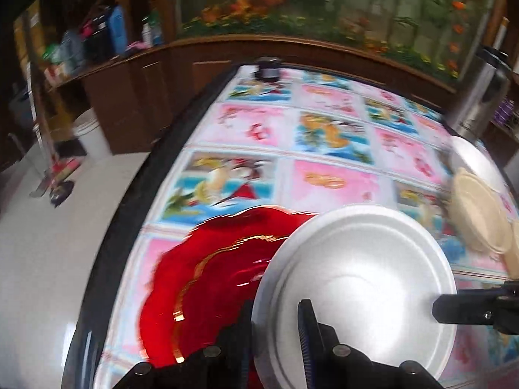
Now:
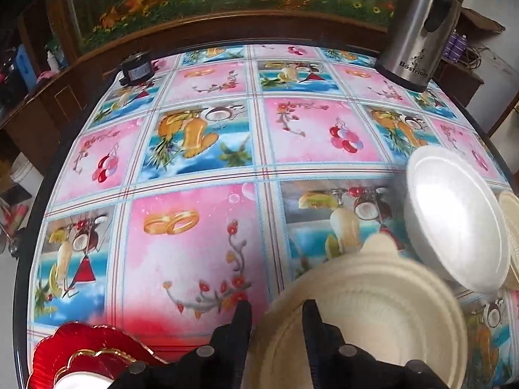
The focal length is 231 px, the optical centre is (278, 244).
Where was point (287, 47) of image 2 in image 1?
[380, 91]
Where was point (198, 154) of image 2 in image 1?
[338, 147]
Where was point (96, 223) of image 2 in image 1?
[259, 164]
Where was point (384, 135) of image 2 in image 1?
[445, 172]
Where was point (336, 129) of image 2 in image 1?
[418, 159]
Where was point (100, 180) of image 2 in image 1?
[255, 138]
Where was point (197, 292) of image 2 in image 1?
hidden
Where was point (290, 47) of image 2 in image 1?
[382, 92]
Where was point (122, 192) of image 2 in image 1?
[282, 151]
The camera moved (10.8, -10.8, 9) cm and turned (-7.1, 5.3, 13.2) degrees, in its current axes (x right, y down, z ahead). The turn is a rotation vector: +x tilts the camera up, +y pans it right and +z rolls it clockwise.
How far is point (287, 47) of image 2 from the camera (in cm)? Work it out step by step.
Match in image 1: (380, 91)
Lens distortion: too large to triangulate
Estimated depth: about 35.9 cm
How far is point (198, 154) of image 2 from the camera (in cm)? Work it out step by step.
Match in image 1: (338, 147)
Lens distortion: too large to triangulate
Estimated depth: about 22.2 cm
